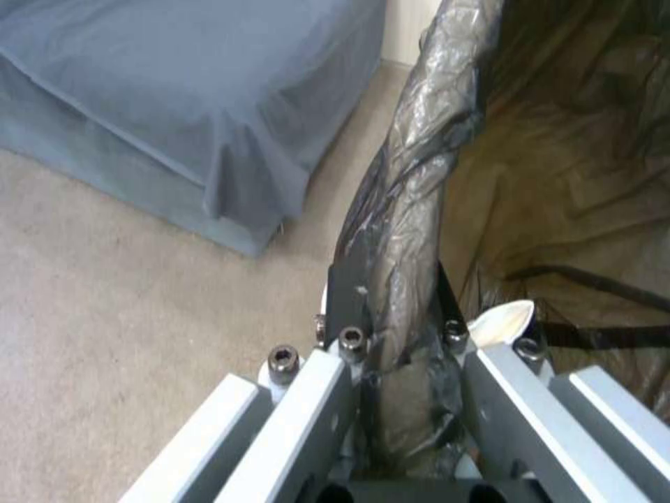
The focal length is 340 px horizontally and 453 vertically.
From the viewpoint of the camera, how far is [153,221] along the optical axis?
770mm

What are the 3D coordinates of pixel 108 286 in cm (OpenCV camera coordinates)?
(-44.9, 4.0, 67.4)

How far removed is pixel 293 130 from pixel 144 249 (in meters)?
0.392

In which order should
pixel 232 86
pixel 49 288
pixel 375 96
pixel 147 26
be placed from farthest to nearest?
pixel 375 96 > pixel 49 288 > pixel 147 26 > pixel 232 86

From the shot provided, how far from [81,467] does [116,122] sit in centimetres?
38.6

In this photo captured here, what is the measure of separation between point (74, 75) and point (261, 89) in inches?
11.51

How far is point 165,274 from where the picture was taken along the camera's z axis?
68.7 centimetres

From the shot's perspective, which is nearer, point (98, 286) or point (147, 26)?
point (147, 26)

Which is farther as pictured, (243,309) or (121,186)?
(121,186)

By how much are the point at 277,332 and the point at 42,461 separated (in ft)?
1.195

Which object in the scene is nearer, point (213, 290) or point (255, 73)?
point (255, 73)

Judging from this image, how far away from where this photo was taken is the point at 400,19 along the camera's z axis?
3.521 ft

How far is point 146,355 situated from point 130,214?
31.5cm

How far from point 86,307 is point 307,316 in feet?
1.372

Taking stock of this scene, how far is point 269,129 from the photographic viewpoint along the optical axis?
20.34 inches

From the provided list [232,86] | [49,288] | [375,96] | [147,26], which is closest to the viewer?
[232,86]

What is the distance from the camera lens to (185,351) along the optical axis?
596 mm

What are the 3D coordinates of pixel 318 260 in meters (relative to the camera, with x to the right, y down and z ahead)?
(-0.036, 0.003, 0.704)

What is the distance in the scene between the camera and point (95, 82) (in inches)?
20.24

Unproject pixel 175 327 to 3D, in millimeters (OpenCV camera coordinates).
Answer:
(-291, 94, 621)

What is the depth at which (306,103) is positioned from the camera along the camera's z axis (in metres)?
0.603

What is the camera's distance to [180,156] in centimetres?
52.2

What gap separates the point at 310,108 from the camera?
625 millimetres
